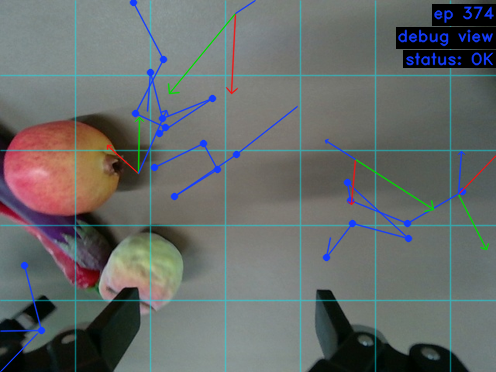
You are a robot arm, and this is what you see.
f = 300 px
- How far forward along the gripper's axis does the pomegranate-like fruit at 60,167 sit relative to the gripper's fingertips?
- around 57 millimeters
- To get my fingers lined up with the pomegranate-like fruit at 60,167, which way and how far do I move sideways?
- 124 millimeters to the left
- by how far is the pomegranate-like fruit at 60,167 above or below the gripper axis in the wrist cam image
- 68 millimeters up
